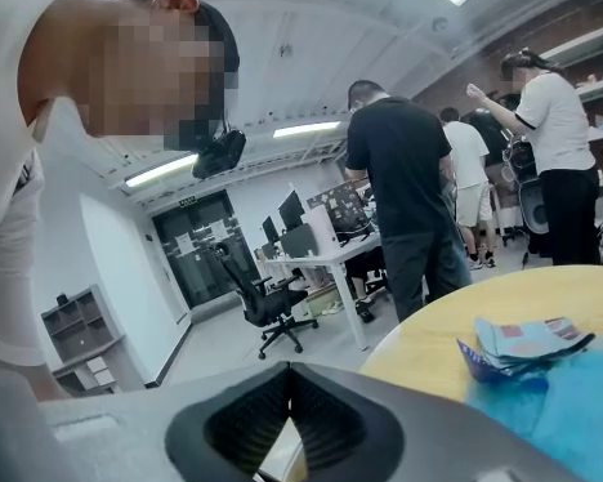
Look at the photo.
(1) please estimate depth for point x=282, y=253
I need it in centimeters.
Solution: Depth: 219.7 cm.
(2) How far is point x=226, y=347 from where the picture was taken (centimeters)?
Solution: Roughly 207.0 cm.
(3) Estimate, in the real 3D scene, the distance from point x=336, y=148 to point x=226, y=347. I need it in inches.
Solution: Around 198.1 in.
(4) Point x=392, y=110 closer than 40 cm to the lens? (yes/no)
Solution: no
